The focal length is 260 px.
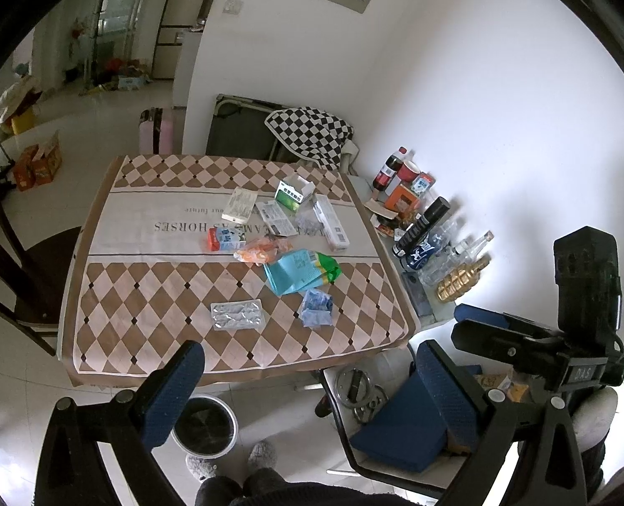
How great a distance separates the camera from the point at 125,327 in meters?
0.377

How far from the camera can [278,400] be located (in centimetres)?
105.3

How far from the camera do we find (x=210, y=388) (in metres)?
0.971

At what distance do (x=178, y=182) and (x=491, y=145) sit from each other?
3.500 feet

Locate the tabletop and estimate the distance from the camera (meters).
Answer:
[149,283], 0.451 meters

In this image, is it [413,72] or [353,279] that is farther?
[413,72]

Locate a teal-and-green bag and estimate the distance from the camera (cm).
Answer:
[303, 270], 61.8 cm

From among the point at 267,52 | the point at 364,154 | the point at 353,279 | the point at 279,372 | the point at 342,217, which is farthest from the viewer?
the point at 364,154

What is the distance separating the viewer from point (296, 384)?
1.133m

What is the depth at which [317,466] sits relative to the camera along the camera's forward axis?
894 mm

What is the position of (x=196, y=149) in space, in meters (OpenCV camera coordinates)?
(-0.744, -0.681, 1.436)

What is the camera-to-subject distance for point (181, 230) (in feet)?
1.827

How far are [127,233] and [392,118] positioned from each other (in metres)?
1.278

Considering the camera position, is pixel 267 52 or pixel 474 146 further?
pixel 267 52

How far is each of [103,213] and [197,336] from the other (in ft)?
1.362

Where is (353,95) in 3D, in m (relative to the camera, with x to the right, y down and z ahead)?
(0.263, -0.999, 1.366)

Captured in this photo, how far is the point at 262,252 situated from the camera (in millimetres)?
609

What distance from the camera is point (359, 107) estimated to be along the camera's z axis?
1.393 metres

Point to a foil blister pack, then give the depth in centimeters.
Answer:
(236,316), 49.2 centimeters

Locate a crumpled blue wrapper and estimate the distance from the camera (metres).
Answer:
[316,307], 0.575 metres

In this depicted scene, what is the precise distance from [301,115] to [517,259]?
127.5 centimetres
